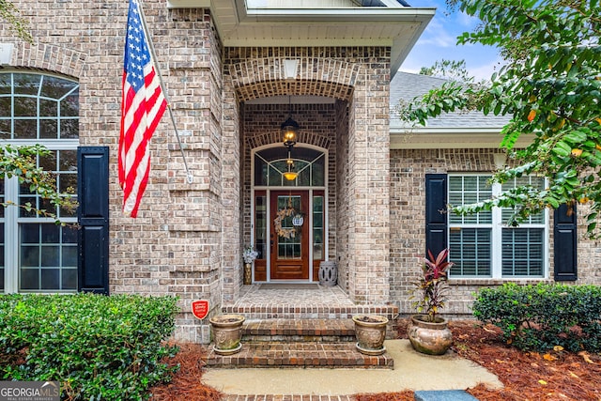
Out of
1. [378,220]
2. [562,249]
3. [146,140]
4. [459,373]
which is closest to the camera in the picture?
[146,140]

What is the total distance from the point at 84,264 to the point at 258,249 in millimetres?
3421

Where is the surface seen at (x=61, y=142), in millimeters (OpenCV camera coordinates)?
(-3231, -787, 4719)

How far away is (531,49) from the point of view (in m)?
2.71

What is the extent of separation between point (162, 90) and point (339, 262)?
4429 millimetres

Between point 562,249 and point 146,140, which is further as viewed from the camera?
point 562,249

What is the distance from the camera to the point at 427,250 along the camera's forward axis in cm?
582

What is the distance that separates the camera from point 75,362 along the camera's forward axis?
2820mm

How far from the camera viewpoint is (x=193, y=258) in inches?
172

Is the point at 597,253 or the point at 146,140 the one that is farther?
the point at 597,253

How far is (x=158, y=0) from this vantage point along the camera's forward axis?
14.7ft

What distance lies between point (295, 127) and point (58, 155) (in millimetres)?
3678

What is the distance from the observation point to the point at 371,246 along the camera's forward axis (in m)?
5.03

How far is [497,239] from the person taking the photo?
6.07 metres

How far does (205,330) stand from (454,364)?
3.05m

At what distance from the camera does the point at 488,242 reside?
20.0ft

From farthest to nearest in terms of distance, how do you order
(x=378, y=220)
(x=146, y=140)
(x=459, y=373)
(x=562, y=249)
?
(x=562, y=249), (x=378, y=220), (x=459, y=373), (x=146, y=140)

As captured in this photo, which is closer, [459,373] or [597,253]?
[459,373]

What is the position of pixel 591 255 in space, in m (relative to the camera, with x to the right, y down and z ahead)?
(4.98, 0.95, 5.98)

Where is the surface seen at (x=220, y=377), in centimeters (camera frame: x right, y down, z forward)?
(-85, 189, 371)

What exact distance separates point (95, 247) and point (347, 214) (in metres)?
3.61

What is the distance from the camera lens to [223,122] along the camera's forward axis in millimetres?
5109

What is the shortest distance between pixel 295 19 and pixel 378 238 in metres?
3.19
